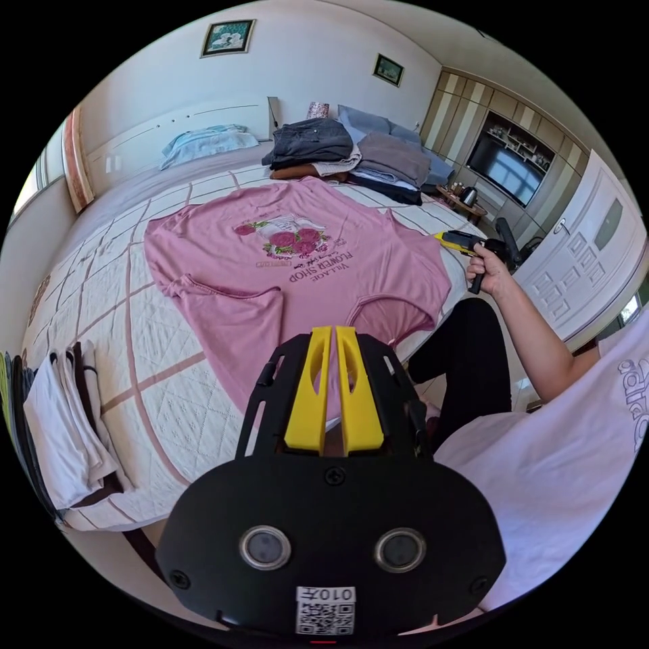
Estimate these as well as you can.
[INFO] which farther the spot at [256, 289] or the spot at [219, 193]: The spot at [219, 193].
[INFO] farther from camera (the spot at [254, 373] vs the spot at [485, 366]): The spot at [485, 366].
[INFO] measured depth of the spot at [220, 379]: 22.0 centimeters.
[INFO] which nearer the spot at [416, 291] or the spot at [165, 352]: The spot at [165, 352].
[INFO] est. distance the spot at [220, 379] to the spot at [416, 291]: 39.1 centimeters.
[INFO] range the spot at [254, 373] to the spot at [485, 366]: 51.3 centimeters.
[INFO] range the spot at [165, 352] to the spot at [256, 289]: 17.7 centimeters.
